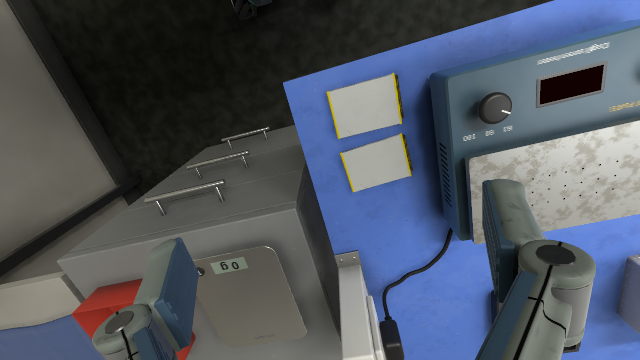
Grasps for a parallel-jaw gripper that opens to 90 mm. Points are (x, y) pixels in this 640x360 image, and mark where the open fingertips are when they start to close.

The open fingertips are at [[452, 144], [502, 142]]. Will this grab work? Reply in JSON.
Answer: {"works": false, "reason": "misses"}

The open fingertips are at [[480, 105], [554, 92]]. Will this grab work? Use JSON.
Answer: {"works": false, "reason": "finger_hits_object"}

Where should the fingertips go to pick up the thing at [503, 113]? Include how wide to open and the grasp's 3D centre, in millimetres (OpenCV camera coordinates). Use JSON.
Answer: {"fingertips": [[474, 131], [501, 79]], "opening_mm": 52, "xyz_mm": [165, -73, 283]}

